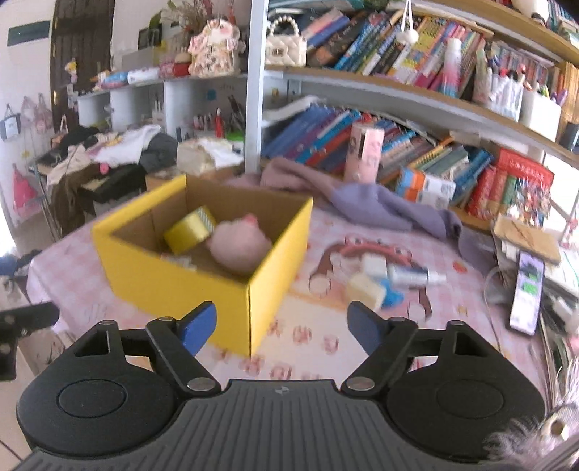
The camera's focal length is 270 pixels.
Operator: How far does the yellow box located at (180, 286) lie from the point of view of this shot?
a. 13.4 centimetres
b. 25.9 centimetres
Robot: b.
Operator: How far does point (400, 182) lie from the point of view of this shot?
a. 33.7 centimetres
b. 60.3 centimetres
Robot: b.
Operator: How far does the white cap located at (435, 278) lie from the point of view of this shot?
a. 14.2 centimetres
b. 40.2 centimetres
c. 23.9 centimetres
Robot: b.
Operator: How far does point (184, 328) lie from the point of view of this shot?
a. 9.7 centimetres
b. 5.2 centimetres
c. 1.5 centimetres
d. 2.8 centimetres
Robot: a.
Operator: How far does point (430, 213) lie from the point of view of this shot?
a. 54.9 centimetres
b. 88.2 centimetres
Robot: a.
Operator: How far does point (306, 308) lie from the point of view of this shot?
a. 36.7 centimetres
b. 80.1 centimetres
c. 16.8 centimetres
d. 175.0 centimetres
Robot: a.
